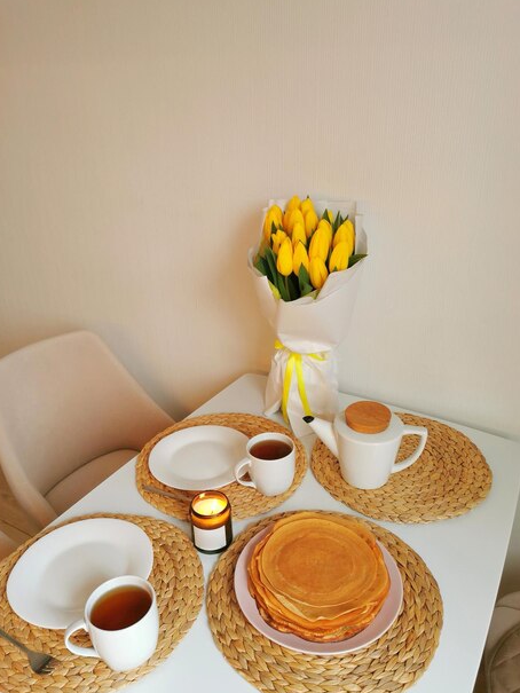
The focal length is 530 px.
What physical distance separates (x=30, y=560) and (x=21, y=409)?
1.78 feet

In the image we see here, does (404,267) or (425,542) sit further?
(404,267)

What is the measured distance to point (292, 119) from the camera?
3.42 ft

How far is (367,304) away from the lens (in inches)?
43.7

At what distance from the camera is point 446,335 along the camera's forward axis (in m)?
1.06

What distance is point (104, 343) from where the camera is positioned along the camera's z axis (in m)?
1.44

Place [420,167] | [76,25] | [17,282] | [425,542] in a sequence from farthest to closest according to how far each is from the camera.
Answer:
[17,282] > [76,25] > [420,167] > [425,542]

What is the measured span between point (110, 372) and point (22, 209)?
1.88 ft

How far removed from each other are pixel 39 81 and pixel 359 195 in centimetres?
89

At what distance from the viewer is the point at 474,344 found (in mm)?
1035

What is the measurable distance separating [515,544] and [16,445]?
112 centimetres

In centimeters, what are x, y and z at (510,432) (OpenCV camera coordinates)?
(50, 17, 106)

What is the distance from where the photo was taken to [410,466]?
94 centimetres

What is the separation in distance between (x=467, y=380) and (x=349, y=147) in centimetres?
52

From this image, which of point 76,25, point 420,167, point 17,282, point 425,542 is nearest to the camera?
point 425,542

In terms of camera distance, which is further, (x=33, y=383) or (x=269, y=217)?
(x=33, y=383)

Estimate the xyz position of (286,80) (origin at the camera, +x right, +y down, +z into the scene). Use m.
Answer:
(0.05, -0.51, 1.02)

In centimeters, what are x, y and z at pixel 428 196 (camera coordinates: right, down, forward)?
(31, -27, 97)

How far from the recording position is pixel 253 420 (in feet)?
3.54

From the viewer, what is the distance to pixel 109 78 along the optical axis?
4.03 feet

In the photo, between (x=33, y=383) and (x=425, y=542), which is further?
(x=33, y=383)

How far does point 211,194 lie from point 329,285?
17.3 inches

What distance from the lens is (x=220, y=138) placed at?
113cm
